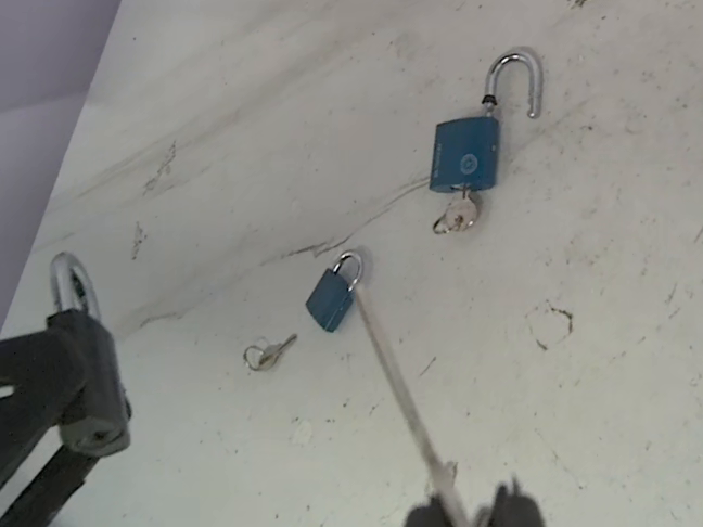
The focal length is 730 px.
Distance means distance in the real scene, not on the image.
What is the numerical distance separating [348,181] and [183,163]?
0.607 feet

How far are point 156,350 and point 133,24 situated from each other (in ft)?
1.021

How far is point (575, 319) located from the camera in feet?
1.080

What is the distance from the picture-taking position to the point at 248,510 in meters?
0.456

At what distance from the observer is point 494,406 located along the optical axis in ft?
1.156

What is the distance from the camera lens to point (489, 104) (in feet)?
1.235

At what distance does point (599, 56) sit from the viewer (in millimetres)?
341

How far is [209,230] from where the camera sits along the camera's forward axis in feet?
1.776

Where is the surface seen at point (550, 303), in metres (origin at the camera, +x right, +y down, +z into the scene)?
(0.094, 0.017, 0.340)

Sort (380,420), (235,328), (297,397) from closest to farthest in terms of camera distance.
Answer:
(380,420) → (297,397) → (235,328)

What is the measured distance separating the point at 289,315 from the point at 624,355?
21.8 centimetres

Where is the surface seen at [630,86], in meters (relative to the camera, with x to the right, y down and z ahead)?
(0.134, -0.079, 0.327)

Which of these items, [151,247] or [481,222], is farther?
[151,247]

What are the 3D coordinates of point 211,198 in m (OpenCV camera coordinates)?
(-0.098, -0.047, 0.550)

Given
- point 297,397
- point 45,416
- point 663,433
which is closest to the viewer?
point 45,416

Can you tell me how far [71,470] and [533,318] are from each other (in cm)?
20.2

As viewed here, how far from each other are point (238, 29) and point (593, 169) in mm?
342

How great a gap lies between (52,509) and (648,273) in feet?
0.750

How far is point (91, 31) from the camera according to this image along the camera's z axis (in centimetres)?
76.2

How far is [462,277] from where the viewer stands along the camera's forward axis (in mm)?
378

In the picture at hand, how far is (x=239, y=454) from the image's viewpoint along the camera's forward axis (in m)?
0.472

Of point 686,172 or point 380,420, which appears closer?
point 686,172

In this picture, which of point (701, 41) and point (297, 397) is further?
point (297, 397)
